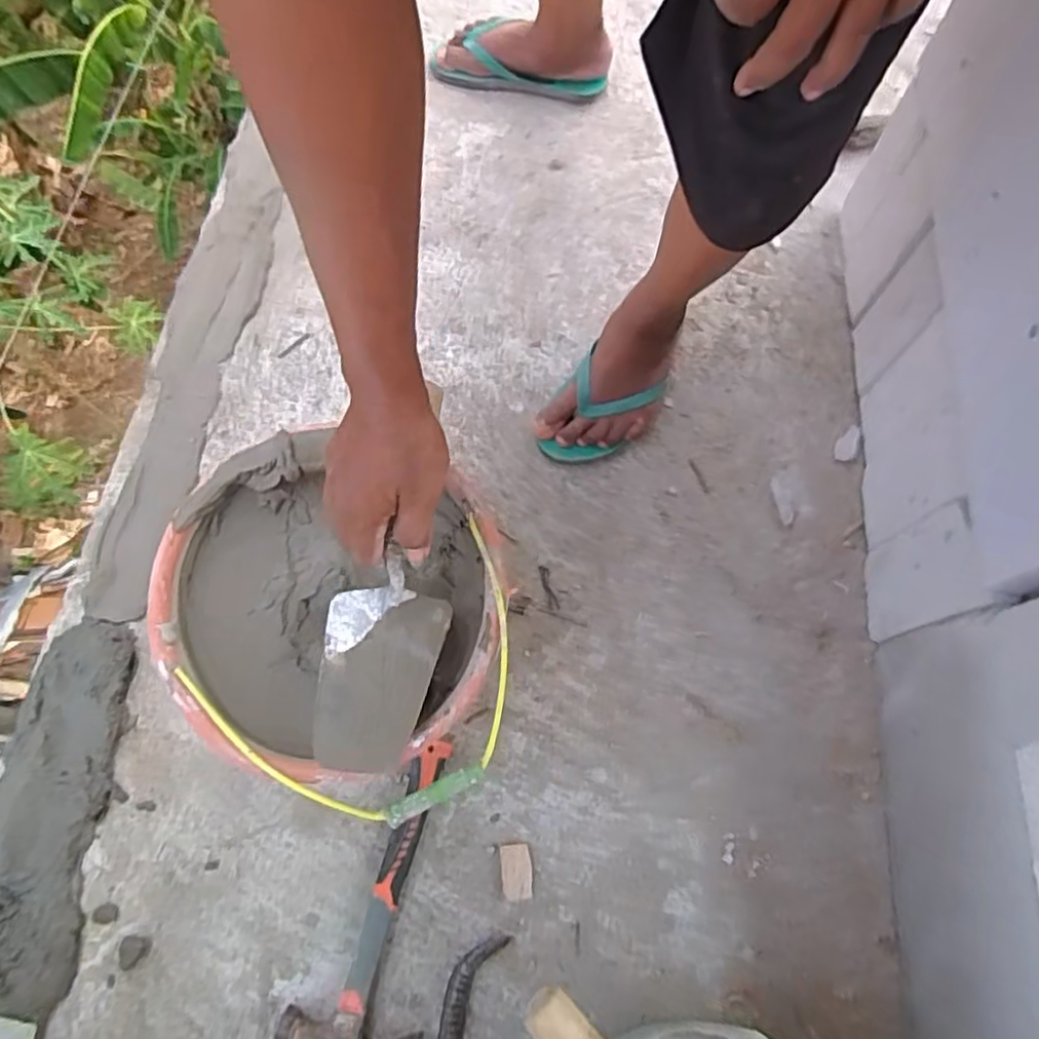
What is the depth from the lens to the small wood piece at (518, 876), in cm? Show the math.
Opposite edges: (513, 842), (518, 902)
Real size across the line of sight ~ 5.6 cm
Size in the image = sqrt((518 - 513)**2 + (902 - 842)**2) = 60 px
Focal length ~ 690 px
Depth = focal length * real size / size in the image = 690 * 5.6 / 60 = 64.4 cm
